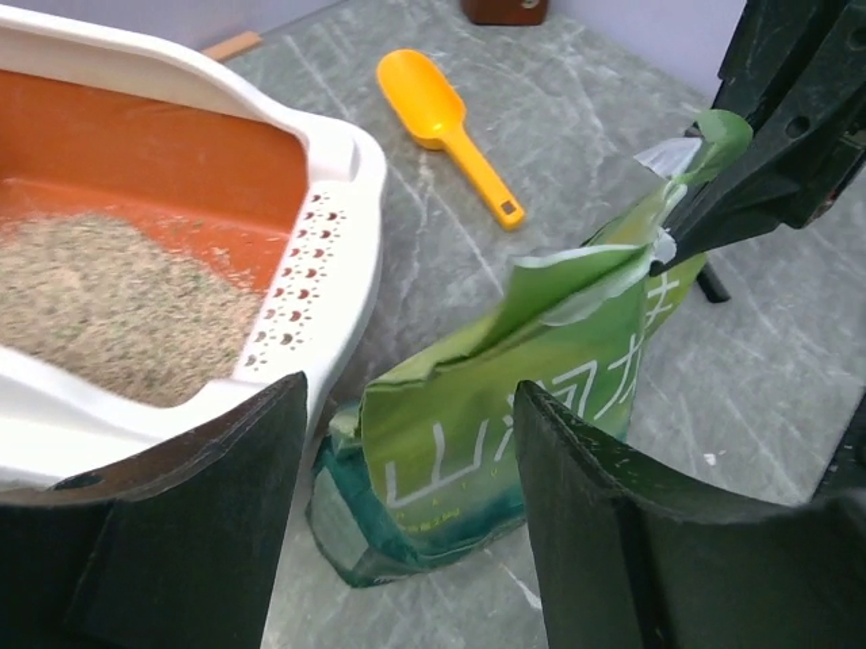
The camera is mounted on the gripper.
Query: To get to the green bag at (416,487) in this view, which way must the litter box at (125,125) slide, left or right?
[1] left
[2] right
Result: 2
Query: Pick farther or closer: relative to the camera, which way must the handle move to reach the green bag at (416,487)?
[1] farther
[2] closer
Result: 2
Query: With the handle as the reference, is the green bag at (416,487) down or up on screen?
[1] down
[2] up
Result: 1
